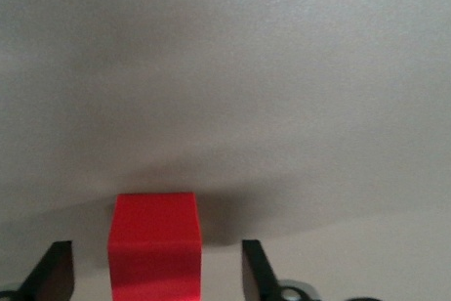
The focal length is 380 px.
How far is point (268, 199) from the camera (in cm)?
17.4
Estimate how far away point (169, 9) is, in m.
0.143
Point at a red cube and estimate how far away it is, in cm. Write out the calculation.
Location: (155, 252)
Edges: (108, 255), (201, 253)
Apparent size = √((201 − 108)² + (255 − 253)²) = 93 px
Physical size ≈ 3.5 cm
Distance from the camera = focal length × physical size / apparent size = 380 × 3.5 / 93 = 14.3 cm
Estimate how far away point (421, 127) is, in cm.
16.5
